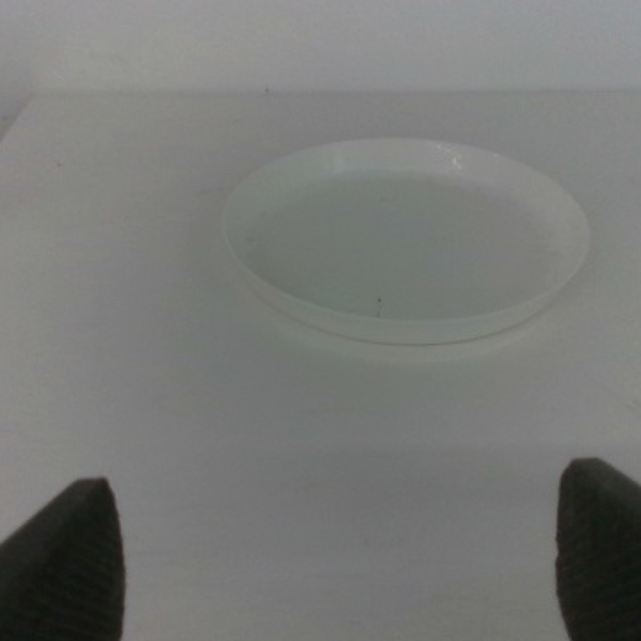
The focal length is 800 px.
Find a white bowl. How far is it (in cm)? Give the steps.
Position in the image: (410, 241)
Endpoints: (227, 241), (588, 241)
Size in pixels = 588 − 227 = 361 px
Actual size ≈ 17.8 cm
Distance from the camera = focal length × actual size ÷ size in pixels = 800 × 17.8 ÷ 361 = 39.4 cm
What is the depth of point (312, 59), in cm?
58.6
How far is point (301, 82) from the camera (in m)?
0.596
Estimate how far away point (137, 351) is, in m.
0.351
